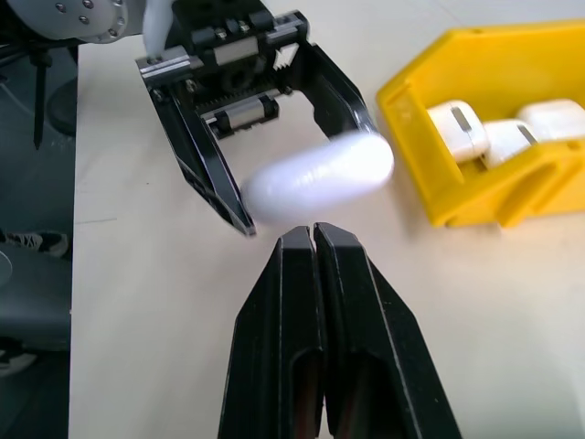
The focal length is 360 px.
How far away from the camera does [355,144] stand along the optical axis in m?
0.119

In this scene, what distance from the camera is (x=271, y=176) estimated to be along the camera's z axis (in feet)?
0.381

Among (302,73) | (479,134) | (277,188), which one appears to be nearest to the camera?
(277,188)

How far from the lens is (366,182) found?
0.389ft

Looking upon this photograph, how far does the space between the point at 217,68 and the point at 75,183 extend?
6.44 inches

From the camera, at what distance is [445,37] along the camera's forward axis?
0.229m

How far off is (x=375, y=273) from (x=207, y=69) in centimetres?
11.8

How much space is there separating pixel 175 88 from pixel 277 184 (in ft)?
0.220

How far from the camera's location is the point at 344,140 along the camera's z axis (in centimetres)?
12.2

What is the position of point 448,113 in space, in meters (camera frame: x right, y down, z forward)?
(0.112, -0.073, 0.249)

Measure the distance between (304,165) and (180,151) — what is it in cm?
5.3

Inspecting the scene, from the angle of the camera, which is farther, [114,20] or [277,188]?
[114,20]

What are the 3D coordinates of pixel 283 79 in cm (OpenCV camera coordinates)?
(-0.2, -6.8, 17.6)

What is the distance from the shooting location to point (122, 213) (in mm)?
238

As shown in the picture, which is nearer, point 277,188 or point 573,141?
point 277,188

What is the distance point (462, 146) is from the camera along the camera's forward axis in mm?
237

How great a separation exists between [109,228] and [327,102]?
160 millimetres

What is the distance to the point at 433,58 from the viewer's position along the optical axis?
23.5cm

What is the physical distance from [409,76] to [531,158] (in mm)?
102

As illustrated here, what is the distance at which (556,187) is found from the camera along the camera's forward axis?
0.195 m

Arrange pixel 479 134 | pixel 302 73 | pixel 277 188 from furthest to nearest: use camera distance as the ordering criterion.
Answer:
pixel 479 134 → pixel 302 73 → pixel 277 188

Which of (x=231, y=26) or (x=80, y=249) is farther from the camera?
(x=80, y=249)

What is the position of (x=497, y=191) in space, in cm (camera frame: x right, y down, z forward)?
(11.4, -1.5, 19.5)
